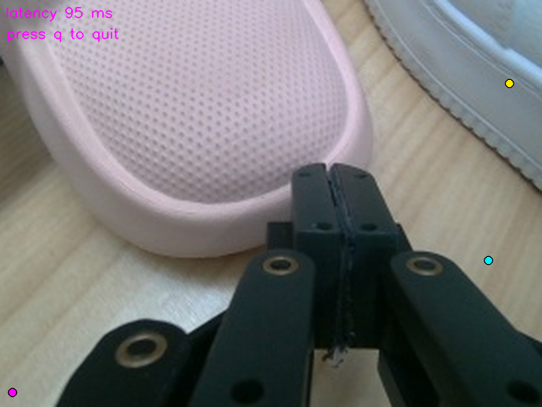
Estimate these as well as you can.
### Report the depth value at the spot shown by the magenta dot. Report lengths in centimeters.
By my estimate, the spot shown by the magenta dot is 11 cm from the camera.

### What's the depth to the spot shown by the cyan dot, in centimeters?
In this image, the depth of the spot shown by the cyan dot is roughly 12 cm.

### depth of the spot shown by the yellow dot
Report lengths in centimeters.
In this image, the depth of the spot shown by the yellow dot is roughly 12 cm.

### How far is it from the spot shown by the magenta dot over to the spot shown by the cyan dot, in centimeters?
Taking depth into account, the spot shown by the magenta dot and the spot shown by the cyan dot are 13 cm apart.

